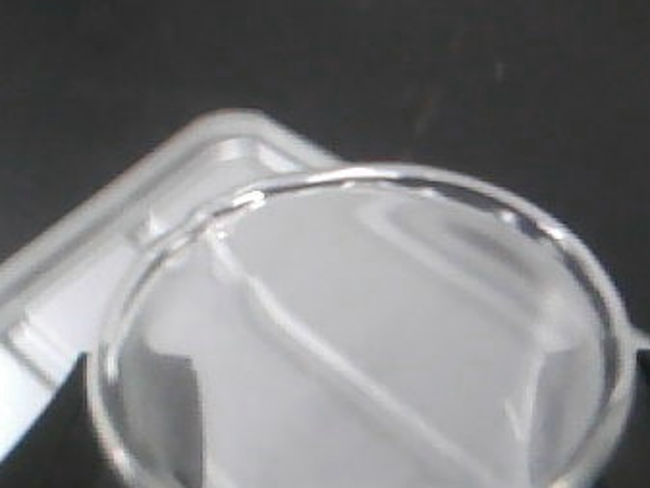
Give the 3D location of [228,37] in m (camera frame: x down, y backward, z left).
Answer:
(-0.074, -0.341, 0.035)

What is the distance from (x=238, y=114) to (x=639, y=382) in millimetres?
228

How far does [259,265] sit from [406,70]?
21.2cm

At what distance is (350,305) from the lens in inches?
5.42

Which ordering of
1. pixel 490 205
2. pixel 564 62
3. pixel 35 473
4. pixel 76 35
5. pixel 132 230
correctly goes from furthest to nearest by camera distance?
pixel 76 35
pixel 564 62
pixel 132 230
pixel 490 205
pixel 35 473

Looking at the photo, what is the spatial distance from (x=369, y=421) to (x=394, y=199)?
11.2 centimetres

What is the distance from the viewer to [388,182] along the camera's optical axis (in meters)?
0.116

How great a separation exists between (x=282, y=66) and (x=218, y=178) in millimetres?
58

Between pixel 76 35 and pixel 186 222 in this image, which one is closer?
pixel 186 222

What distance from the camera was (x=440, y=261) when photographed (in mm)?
120

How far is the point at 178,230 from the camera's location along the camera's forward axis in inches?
4.53

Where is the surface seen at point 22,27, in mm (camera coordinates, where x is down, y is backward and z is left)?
(-81, -358, 113)

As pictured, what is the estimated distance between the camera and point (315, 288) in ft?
0.426

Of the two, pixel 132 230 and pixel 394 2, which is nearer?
pixel 132 230

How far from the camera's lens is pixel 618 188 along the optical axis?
0.909ft

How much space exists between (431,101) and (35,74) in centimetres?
14.1

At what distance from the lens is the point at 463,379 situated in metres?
0.219

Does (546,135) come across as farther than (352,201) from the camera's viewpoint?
Yes

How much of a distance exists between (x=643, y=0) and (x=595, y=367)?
26.5cm

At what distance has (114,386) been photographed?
9.9 centimetres

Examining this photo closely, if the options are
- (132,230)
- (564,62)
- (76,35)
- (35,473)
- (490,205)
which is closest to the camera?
(35,473)

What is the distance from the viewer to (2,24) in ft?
1.186

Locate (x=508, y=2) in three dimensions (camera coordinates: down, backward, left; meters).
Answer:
(-0.087, -0.337, -0.066)
